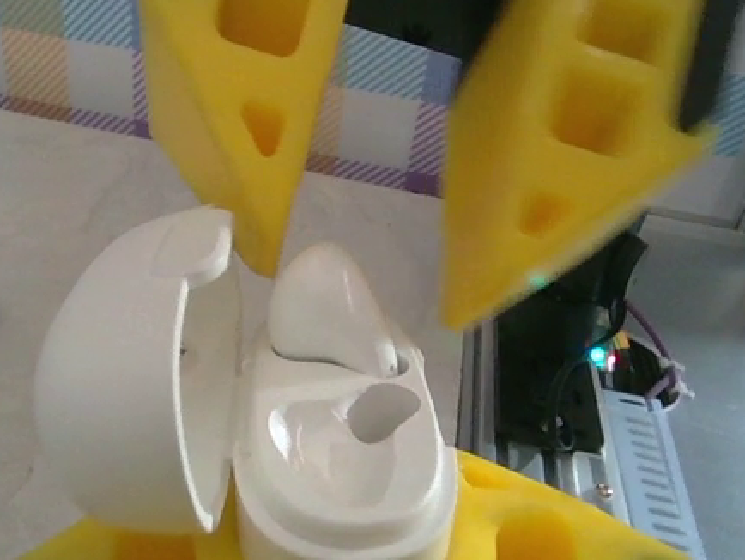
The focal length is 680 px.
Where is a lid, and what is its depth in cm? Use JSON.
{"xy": [136, 370], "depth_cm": 5.6}
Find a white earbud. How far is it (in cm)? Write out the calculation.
Pixel: (328, 318)
Endpoints: (273, 293), (384, 316)
Size in the image = √((384 − 273)² + (316 − 293)²) = 113 px
Real size ≈ 1.3 cm
Distance = focal length × real size / size in the image = 680 × 1.3 / 113 = 7.8 cm
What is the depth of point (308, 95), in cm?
7.8
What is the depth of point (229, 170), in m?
0.08
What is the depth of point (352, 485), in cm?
6.2
